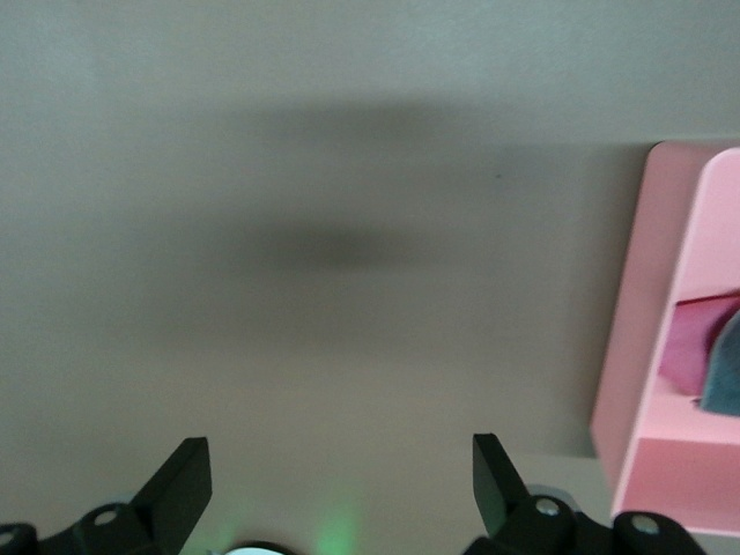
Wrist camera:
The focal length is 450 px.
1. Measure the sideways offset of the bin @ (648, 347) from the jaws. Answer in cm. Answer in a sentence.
I need to move sideways to line up with the bin @ (648, 347), and the move is 22.5 cm to the right.
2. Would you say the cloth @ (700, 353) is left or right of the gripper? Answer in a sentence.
To reach the cloth @ (700, 353), the hand has to go right.
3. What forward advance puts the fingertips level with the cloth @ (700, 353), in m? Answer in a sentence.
The forward offset of the cloth @ (700, 353) from the gripper's fingertips along the approach axis is 0.217 m.
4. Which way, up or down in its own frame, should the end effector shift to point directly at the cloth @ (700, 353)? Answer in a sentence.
In the end effector's frame, the vertical direction toward the cloth @ (700, 353) is down.
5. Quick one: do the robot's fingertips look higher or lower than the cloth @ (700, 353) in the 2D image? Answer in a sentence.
The robot's fingertips are lower in the 2D image.
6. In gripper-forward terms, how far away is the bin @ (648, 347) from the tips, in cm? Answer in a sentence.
The forward distance from the fingertips along the tool axis to the bin @ (648, 347) is 17.6 cm.
